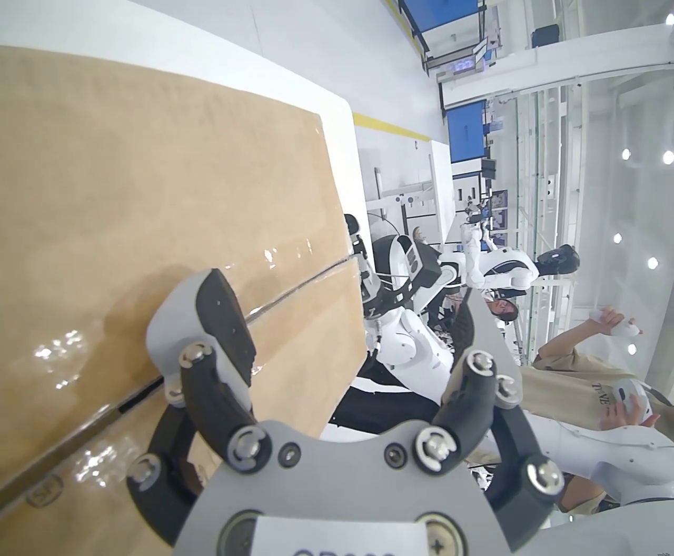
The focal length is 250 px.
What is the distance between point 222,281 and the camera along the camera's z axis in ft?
0.350

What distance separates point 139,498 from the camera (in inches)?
2.31

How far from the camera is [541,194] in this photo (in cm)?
548.9

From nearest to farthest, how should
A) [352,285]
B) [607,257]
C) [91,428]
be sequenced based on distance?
[91,428]
[352,285]
[607,257]

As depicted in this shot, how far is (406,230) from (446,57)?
394.0cm

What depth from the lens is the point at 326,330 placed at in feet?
0.683

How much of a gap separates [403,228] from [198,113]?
10.206 ft

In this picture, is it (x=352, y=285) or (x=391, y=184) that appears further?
(x=391, y=184)

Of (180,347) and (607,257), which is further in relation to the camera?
(607,257)

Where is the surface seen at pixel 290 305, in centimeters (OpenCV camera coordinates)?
(-3.5, 1.8, 17.1)

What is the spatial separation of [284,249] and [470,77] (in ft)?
22.673

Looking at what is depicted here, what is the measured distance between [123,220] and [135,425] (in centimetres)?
7.8

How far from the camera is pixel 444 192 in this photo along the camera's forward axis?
5.358 feet

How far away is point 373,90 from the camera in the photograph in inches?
94.07

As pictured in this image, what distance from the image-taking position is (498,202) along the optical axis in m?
5.889

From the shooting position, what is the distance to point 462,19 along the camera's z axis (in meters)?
3.500

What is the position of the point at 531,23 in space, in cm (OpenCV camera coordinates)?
(349.5, -474.3, 409.4)

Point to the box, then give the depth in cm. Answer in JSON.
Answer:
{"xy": [132, 185], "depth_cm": 9.0}
